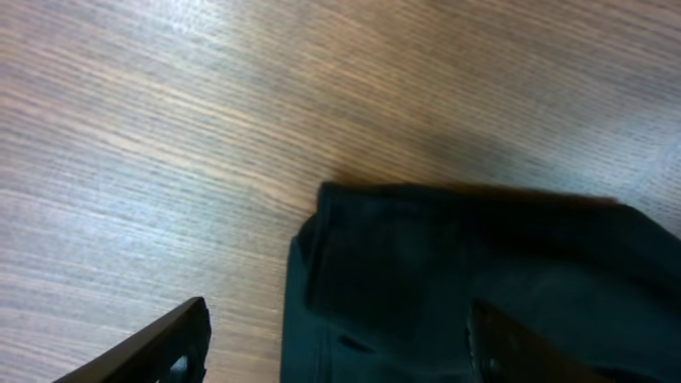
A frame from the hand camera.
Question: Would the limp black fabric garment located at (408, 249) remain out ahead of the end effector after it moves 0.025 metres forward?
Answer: Yes.

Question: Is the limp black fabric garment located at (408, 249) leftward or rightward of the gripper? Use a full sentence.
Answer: To line up with the limp black fabric garment located at (408, 249), the gripper must shift right.

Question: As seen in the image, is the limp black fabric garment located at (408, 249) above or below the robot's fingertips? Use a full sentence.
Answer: The limp black fabric garment located at (408, 249) appears above the robot's fingertips in the image.

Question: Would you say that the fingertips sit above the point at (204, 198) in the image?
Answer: No.

